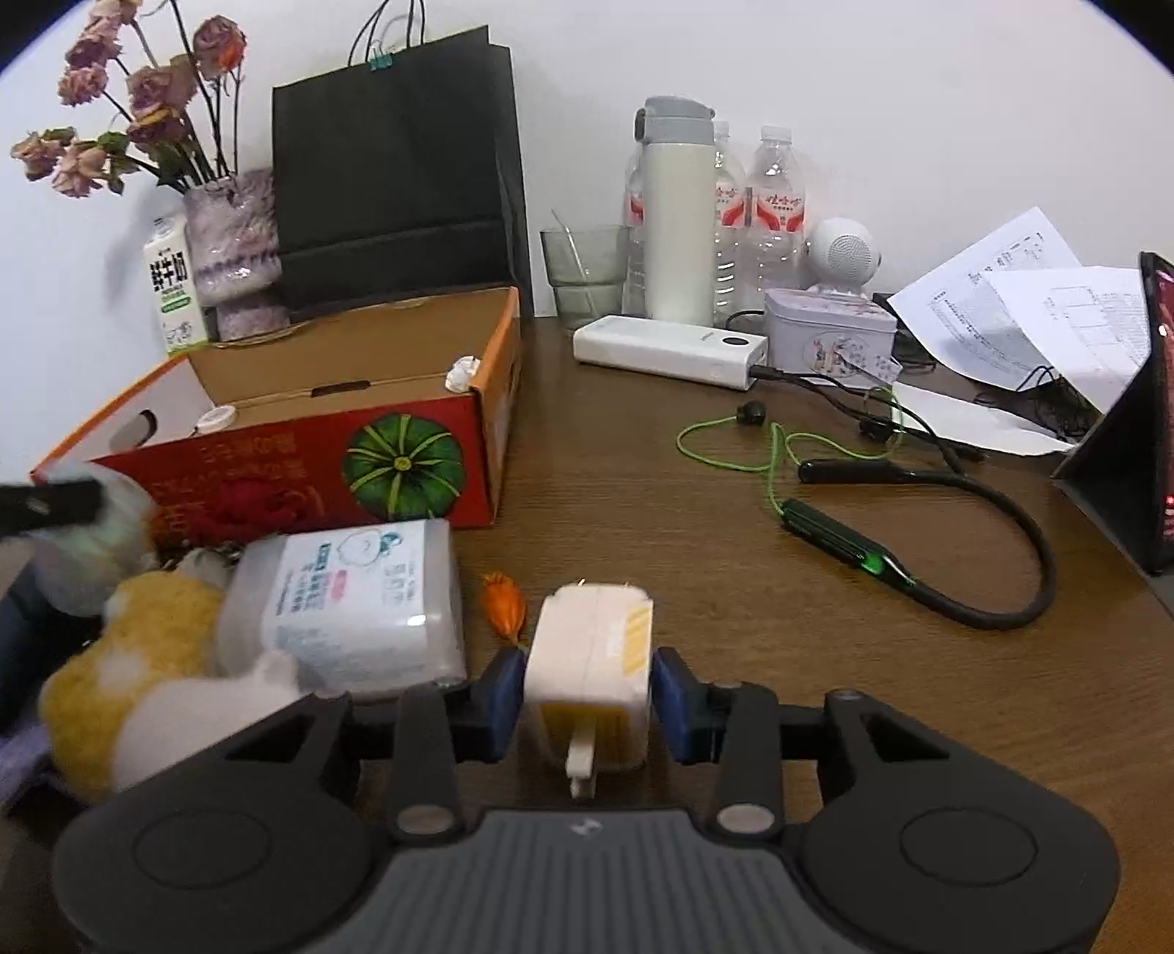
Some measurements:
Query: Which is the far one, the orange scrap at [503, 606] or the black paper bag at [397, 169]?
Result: Looks like the black paper bag.
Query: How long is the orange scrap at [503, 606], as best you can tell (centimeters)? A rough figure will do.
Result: It comes to about 3cm.
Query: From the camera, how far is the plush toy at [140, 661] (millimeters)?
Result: Approximately 121mm.
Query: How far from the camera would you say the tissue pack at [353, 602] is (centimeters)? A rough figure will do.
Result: 16cm, roughly.
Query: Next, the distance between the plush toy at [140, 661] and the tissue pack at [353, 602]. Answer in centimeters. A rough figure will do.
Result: ~8cm
